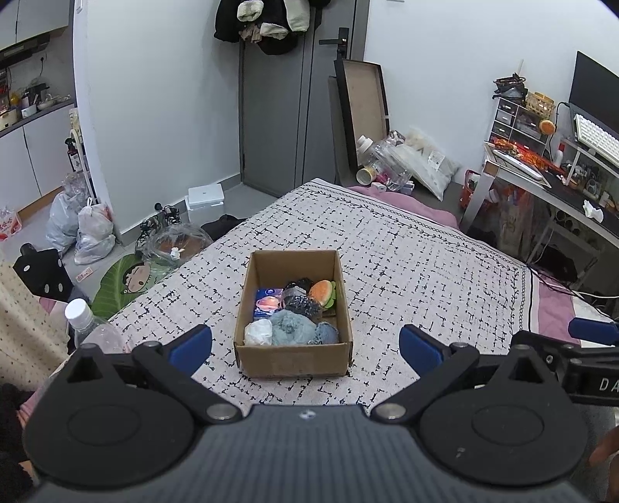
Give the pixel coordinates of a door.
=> (272, 116)
